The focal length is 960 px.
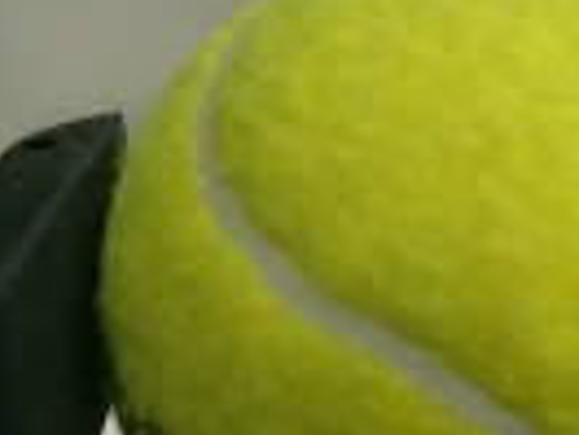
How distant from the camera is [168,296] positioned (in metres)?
0.064

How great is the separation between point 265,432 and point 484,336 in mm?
15

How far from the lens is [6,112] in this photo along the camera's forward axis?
0.650 feet

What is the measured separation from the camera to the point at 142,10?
0.195 metres

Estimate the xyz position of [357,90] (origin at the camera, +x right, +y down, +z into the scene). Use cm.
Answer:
(0.4, -0.8, 5.8)

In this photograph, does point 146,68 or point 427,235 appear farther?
point 146,68

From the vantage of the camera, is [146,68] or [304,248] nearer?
[304,248]

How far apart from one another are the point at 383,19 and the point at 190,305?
2.2 cm

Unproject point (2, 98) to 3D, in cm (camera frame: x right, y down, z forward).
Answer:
(-5.6, -2.3, 19.6)

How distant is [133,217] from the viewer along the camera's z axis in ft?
0.229

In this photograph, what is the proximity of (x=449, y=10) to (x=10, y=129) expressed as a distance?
156 mm

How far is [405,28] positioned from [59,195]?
0.039 meters

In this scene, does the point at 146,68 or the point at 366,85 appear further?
the point at 146,68

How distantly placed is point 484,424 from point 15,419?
0.128 feet

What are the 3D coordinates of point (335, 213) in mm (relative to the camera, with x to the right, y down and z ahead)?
(3, 0, 56)

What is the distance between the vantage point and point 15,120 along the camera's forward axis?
0.659ft

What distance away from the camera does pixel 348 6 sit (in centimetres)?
6.3

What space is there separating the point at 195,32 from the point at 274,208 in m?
0.147

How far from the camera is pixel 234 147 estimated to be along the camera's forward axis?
0.062 m

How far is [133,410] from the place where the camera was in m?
0.069

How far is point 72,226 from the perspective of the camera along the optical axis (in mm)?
88
